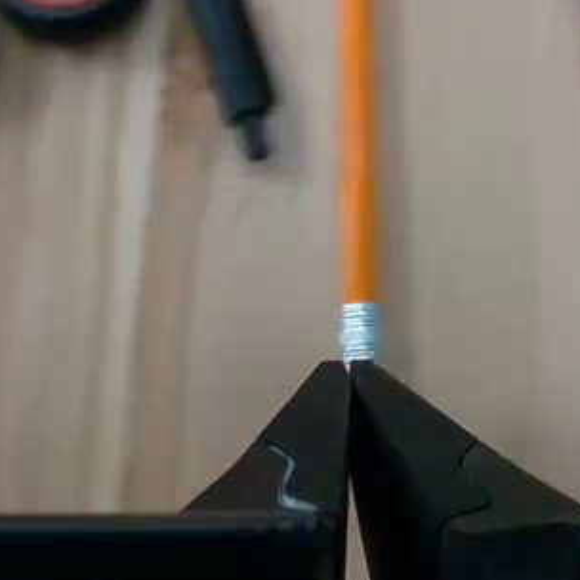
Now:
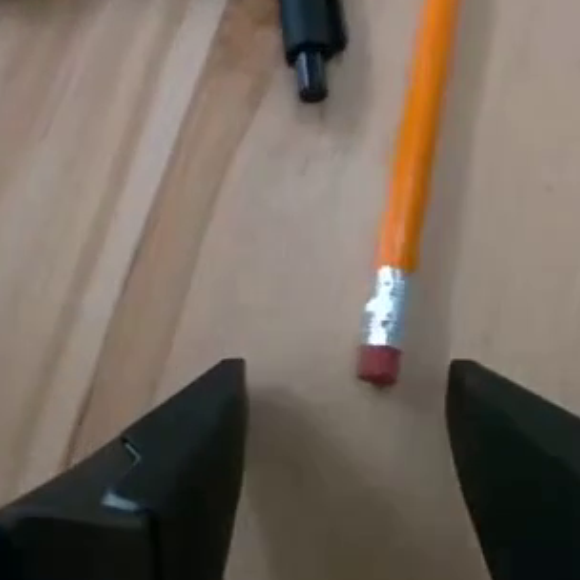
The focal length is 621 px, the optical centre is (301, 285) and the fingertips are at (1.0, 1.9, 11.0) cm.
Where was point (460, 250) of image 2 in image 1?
[412, 271]
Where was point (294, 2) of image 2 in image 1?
[227, 75]
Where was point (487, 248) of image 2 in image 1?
[435, 265]
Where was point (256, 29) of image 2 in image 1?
[195, 94]
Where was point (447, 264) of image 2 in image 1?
[405, 282]
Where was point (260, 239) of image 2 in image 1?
[240, 294]
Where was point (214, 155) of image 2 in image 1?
[184, 225]
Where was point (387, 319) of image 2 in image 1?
[362, 348]
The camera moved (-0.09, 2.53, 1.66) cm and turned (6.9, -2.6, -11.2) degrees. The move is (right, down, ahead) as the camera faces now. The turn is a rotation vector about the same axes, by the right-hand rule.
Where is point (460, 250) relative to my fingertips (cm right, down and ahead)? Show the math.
In image 1: (412, 271)
Lens distortion: small
Corrected for the turn = (412, 271) rotated by (-6.9, 2.6, 11.2) degrees = (435, 371)
Parallax in y = 371 - 250 = 121 px
Pixels from centre = 371 - 285 = 86 px
Depth = (focal length × move down - pixels from centre × move ahead) / parallax = (621 × 2.53 - 86 × 1.66) / 121 = (1571.13 - 142.76) / 121 = 1428.37 / 121 = 11.8 cm
Right of the camera = (x - centre x) × depth / focal length = (460 - 301) × 11.8 / 621 = 3.0 cm
Down from the camera = (y - centre y) × depth / focal length = (250 - 285) × 11.8 / 621 = -0.7 cm
Offset = (right, down, depth) - fingertips = (3.0, -0.7, 11.8) - (1.0, 1.9, 11.0) = (2.0, -2.6, 0.8) cm
Between the fingers? no
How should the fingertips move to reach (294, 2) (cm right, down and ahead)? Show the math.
In image 1: (227, 75)
Lens distortion: small
Corrected for the turn = (227, 75) rotated by (-6.9, 2.6, 11.2) degrees = (291, 148)
Parallax in y = 148 - 2 = 146 px
Pixels from centre = 148 - 285 = -137 px
Depth = (focal length × move down - pixels from centre × move ahead) / parallax = (621 × 2.53 - (-137) × 1.66) / 146 = (1571.13 - (-227.42)) / 146 = 1798.55 / 146 = 12.3 cm
Right of the camera = (x - centre x) × depth / focal length = (294 - 301) × 12.3 / 621 = -0.1 cm
Down from the camera = (y - centre y) × depth / focal length = (2 - 285) × 12.3 / 621 = -5.6 cm
Offset = (right, down, depth) - fingertips = (-0.1, -5.6, 12.3) - (1.0, 1.9, 11.0) = (-1.1, -7.5, 1.3) cm
Between the fingers? no
